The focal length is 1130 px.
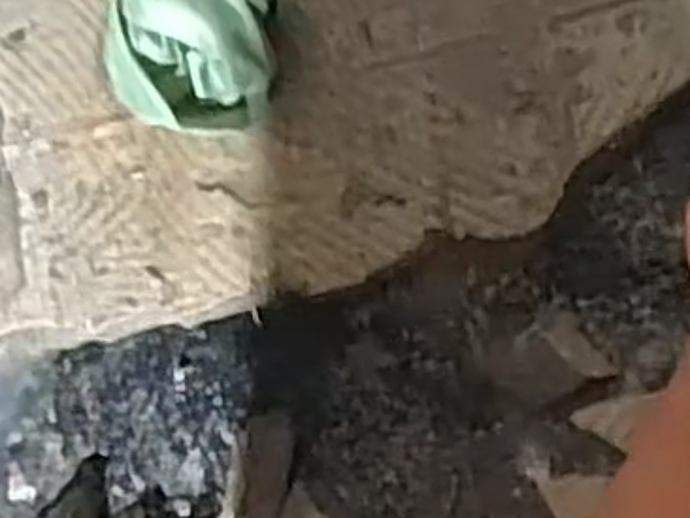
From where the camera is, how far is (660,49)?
581mm

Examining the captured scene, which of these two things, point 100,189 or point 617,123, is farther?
point 100,189

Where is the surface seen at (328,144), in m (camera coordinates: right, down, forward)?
(-0.007, -0.062, 0.626)

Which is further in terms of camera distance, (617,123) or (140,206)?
(140,206)

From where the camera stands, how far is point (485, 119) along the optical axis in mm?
609

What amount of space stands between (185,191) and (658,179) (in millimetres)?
262

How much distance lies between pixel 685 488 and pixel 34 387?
47.1 centimetres

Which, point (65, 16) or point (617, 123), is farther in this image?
point (65, 16)

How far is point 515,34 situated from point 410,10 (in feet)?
0.200

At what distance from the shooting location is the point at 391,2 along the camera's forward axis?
632 mm

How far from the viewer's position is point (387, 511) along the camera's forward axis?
0.625 m

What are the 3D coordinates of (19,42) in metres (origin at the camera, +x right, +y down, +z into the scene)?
(-0.182, -0.122, 0.685)

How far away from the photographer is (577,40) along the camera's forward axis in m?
0.592

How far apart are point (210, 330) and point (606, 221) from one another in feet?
0.771

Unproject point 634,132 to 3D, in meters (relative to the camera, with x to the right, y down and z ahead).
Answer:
(0.155, -0.068, 0.596)

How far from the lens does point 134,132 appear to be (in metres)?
0.661

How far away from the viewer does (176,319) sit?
0.647m

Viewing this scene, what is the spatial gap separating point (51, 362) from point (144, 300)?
0.262 feet

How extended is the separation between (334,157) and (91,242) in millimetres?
148

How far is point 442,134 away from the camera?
614 mm

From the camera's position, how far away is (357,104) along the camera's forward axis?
62.6 centimetres
